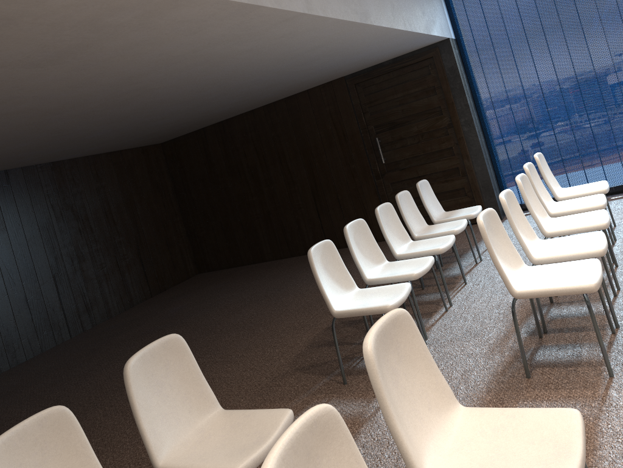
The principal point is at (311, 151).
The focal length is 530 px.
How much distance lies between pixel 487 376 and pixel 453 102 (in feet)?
14.6

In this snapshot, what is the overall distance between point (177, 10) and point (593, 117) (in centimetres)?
546

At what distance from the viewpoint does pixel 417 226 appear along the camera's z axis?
5366mm

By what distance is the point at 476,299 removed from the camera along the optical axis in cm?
435

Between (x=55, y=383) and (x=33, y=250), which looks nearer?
(x=55, y=383)

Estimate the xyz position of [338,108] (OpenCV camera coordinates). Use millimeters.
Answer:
(397, -635, 7819)

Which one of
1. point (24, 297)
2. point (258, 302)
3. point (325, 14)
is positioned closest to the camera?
point (325, 14)

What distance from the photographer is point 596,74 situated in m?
6.34

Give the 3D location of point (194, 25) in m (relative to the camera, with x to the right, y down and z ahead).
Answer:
(-0.70, -0.76, 3.22)

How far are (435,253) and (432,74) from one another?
3.34 m

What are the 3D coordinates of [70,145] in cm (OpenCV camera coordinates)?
(-302, -8, 667)

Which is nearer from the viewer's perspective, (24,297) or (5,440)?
(5,440)

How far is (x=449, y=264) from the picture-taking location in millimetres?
5578

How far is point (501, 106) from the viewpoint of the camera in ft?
22.8

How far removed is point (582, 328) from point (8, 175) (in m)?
7.01

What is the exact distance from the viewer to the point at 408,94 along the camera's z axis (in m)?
7.34

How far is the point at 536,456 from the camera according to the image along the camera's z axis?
1613 mm

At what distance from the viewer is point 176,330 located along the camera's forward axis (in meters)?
6.13

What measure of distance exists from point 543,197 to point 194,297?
5.03 metres

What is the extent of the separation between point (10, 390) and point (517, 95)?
6.78 meters

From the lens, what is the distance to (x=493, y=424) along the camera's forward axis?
1815mm

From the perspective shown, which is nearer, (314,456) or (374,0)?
(314,456)

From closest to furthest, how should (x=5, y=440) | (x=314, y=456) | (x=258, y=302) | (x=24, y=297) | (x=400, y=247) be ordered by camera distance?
(x=314, y=456) < (x=5, y=440) < (x=400, y=247) < (x=258, y=302) < (x=24, y=297)
